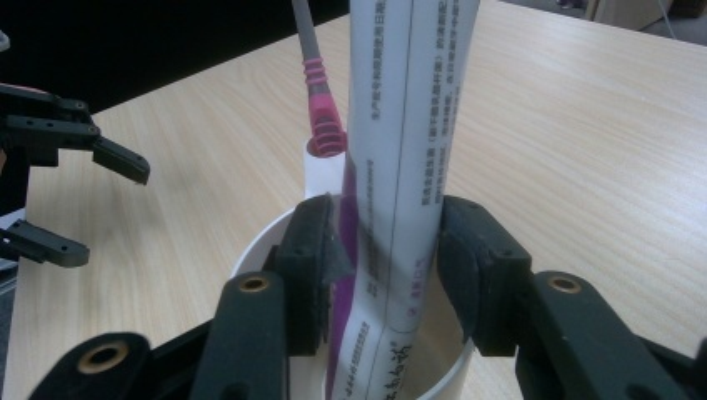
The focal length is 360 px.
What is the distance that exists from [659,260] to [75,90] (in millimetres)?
682

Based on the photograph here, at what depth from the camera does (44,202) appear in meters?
0.325

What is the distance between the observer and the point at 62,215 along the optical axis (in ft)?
1.010

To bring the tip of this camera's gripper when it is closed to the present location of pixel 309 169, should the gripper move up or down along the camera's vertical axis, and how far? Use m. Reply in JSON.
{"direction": "up", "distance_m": 0.019}

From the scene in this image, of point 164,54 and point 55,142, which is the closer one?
point 55,142

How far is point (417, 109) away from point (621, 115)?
0.969ft

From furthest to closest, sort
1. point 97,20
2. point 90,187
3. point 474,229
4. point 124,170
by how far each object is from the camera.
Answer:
point 97,20, point 90,187, point 124,170, point 474,229

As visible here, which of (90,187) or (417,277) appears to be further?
(90,187)

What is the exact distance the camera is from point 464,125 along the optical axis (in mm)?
308

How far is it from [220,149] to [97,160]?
10.0cm

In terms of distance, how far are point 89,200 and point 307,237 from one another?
0.326m

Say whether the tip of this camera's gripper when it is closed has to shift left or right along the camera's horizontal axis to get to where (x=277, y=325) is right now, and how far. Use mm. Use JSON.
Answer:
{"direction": "left", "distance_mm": 21}

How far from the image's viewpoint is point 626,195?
0.759 feet

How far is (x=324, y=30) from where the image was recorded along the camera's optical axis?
0.499 metres

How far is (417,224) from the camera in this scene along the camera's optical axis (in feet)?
0.275

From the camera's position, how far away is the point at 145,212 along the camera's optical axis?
0.961 feet

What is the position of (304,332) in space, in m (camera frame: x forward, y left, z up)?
(0.073, 0.010, -0.027)

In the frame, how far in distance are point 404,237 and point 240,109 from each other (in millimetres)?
345

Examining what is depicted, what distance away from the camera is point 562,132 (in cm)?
28.2

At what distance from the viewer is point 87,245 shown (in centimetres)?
27.7

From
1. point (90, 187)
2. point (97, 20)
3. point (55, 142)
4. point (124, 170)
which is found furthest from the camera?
point (97, 20)

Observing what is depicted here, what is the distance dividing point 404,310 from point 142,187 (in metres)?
0.302

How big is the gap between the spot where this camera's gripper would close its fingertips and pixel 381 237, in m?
0.026

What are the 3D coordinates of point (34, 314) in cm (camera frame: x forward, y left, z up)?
(23.9, 21.2, -7.6)

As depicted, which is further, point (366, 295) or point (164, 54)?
point (164, 54)

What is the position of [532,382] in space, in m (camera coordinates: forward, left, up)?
(0.066, -0.033, -0.034)

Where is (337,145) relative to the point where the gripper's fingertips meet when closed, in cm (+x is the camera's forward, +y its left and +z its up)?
(3.7, 1.5, 2.9)
